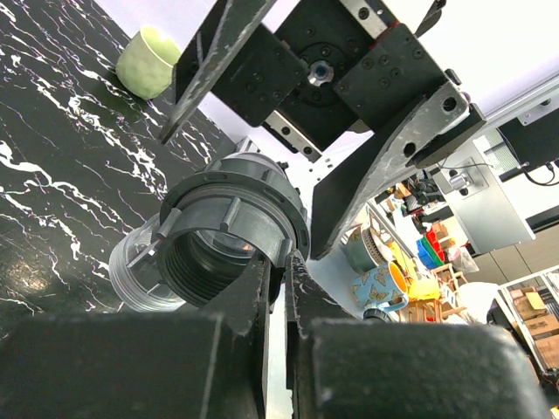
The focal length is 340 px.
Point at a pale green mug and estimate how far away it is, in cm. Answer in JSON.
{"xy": [146, 61], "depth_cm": 53.3}
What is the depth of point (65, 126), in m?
0.440
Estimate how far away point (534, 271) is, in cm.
376.4
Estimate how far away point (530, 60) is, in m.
0.661
